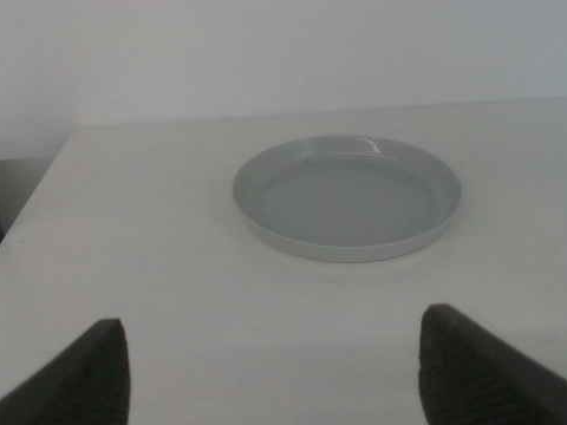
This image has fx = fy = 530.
[request] The grey-blue bowl near (x=347, y=195) is how far from the camera (cm)?
[reply] About 46.8 cm
[request] In this picture, how far from the camera is the point at (x=155, y=174) (cm)?
[reply] About 52.3 cm
[request] depth of the point at (x=190, y=268)
Report lengths in cm.
[reply] About 39.3 cm
[request] Checking: how far is the point at (x=474, y=386) from my camera right now (cm)?
[reply] About 9.4 cm
[request] What's the camera's distance to the point at (x=176, y=388) (cm)?
[reply] About 29.8 cm
[request] Is the point at (x=319, y=329) in excess of 70 cm from the lens?
[reply] No
[request] Please report the distance between the lens and the point at (x=287, y=399). Report lengths in cm.
[reply] About 28.9 cm
[request] Check whether the distance from the camera to the point at (x=517, y=269) exceeds 60 cm.
[reply] No
